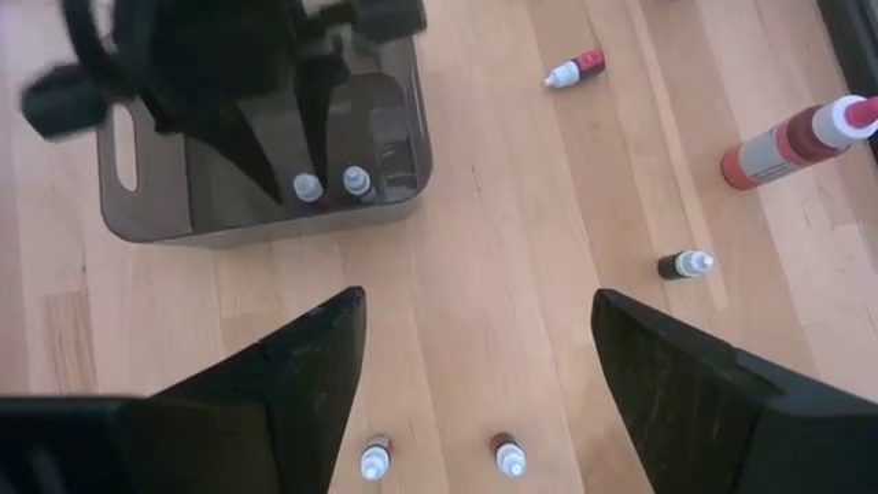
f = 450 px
1. To move the small white-capped bottle at (690, 262) onto the spot of the white cap at (511, 454) by the shortest path, which way does it go in the image, right or left?
left
2. With left and right reversed by mistake, which of the white cap at (511, 454) or the small white-capped bottle at (690, 262) would be picked as 'the one on the right'?
the white cap
